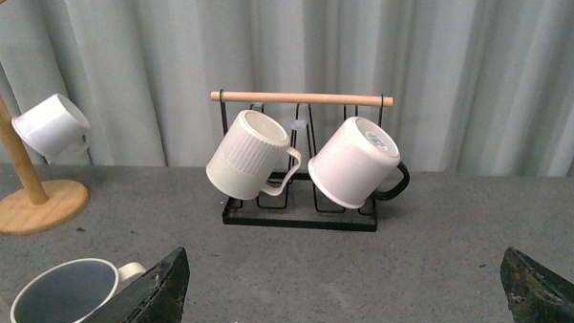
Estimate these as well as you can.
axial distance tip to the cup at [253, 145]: 34.7 cm
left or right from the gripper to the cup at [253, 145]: Left
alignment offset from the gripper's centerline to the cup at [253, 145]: Left 7.4 cm, down 13.8 cm
